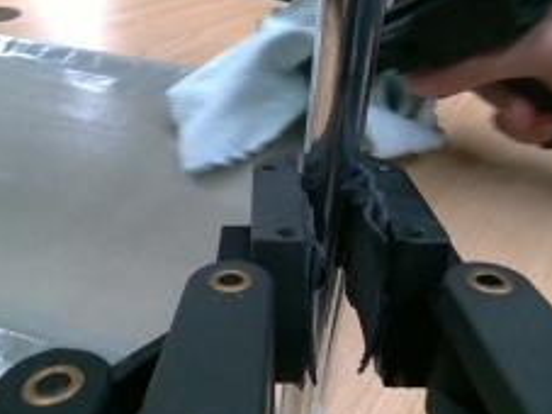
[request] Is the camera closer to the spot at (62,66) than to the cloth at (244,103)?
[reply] no
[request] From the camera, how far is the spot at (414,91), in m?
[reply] about 0.270 meters
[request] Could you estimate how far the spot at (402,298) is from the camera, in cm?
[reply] about 8.0 centimeters
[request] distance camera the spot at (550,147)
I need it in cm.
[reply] about 28.4 centimeters
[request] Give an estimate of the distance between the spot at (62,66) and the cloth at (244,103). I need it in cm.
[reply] about 17.4 centimeters
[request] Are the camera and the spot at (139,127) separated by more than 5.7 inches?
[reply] yes
